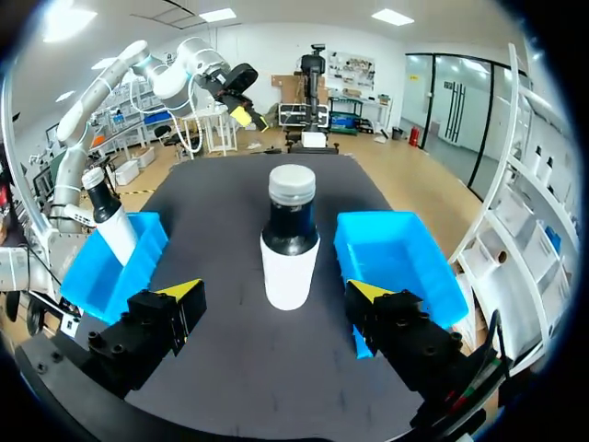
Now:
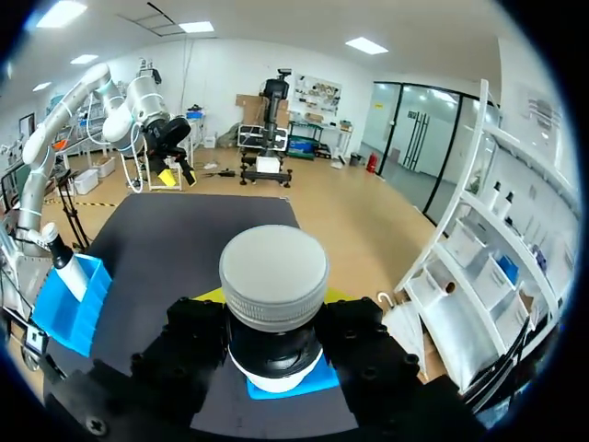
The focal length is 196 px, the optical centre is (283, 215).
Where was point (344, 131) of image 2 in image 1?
[383, 105]
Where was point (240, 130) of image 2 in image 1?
[280, 109]
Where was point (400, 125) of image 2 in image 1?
[438, 96]
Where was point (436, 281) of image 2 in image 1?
[489, 250]
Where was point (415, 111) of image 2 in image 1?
[451, 82]
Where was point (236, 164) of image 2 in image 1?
[280, 142]
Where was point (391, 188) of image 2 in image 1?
[435, 161]
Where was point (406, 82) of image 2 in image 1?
[437, 52]
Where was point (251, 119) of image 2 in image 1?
[291, 97]
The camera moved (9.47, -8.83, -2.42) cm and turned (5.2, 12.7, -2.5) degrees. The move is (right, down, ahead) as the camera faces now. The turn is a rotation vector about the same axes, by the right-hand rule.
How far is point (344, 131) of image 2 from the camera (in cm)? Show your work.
Same point in image 1: (383, 105)
Lens distortion: too large to triangulate
Depth ≈ 415.2 cm
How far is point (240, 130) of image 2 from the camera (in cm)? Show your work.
Same point in image 1: (280, 109)
Lens distortion: too large to triangulate
Depth ≈ 331.8 cm
